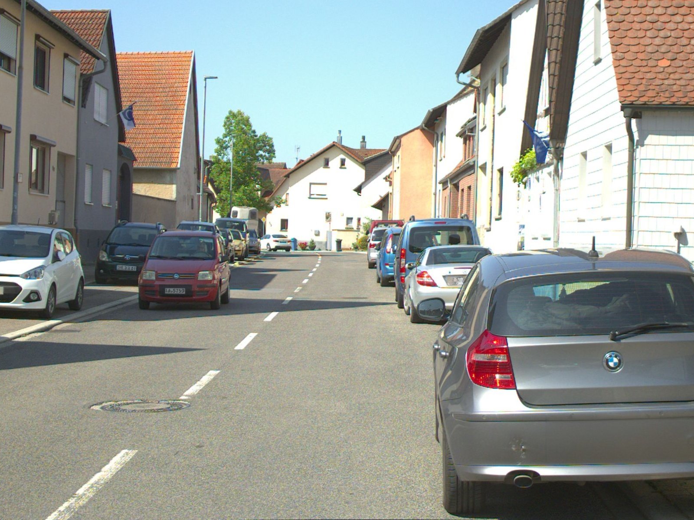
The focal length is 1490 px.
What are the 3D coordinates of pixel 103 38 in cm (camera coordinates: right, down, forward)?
(-838, -756, 5107)

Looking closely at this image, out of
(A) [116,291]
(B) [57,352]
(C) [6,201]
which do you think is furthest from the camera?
(C) [6,201]

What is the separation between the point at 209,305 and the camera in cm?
2947

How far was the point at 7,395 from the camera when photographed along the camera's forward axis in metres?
13.8

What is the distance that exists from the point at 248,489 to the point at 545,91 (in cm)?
2632

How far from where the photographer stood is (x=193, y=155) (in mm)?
77134

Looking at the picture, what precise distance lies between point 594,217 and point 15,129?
17123 millimetres

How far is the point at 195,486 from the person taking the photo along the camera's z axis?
9.09m

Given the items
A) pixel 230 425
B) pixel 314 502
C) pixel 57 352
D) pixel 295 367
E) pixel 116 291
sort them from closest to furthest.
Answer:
pixel 314 502 → pixel 230 425 → pixel 295 367 → pixel 57 352 → pixel 116 291

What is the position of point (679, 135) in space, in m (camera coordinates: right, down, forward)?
(4.62, -1.71, 20.61)

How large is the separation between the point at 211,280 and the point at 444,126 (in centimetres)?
5126

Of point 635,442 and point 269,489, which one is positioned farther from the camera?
point 269,489

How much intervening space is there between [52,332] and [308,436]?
11681 millimetres

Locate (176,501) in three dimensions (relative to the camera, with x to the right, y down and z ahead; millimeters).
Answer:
(-990, 1395, 8636)

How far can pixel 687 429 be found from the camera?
23.9 ft

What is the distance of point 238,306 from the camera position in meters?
29.6

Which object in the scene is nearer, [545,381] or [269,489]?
[545,381]

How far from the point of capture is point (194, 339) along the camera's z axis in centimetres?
2061

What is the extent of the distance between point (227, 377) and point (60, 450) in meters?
5.09

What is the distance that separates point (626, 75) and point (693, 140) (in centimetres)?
302

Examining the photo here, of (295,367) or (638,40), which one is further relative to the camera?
(638,40)

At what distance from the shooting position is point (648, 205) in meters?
20.9

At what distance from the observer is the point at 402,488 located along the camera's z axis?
29.4 ft
